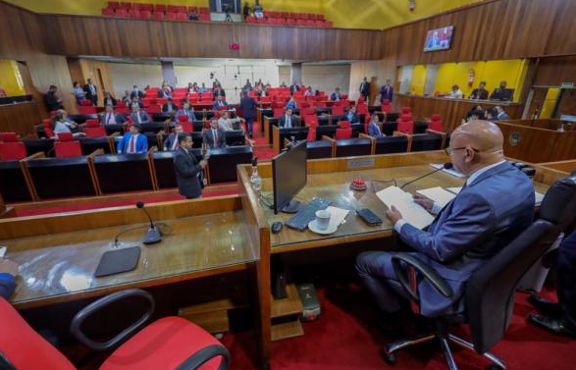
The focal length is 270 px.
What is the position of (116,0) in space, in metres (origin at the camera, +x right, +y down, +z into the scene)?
(-7.36, -7.89, 11.73)

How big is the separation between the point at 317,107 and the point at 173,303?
27.9 ft

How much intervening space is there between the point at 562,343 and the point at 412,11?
45.2 feet

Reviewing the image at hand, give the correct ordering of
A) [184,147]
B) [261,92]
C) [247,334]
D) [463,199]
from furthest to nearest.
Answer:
[261,92]
[184,147]
[247,334]
[463,199]

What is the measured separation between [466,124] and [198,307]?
6.21ft

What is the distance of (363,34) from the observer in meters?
11.7

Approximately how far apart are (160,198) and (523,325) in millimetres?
4392

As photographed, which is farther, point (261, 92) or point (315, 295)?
point (261, 92)

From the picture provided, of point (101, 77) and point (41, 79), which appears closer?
point (41, 79)

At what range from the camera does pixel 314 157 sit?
4.99 metres

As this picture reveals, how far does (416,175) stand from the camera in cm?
256

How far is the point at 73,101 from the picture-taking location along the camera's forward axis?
10.2m

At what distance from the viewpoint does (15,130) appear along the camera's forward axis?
7302mm

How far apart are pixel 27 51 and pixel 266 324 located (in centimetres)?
1115

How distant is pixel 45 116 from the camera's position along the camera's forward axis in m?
8.65

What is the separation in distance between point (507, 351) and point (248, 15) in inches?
551

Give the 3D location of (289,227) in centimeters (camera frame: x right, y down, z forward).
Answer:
(1, 26, 167)

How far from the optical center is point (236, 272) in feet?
6.64

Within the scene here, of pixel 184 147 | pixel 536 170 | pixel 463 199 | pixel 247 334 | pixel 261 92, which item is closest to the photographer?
pixel 463 199

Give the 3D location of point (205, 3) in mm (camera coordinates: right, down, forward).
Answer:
(-3898, -8567, 12977)

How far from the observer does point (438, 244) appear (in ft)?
4.44

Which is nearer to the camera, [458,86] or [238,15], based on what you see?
[458,86]

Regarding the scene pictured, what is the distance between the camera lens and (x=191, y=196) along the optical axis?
3420mm
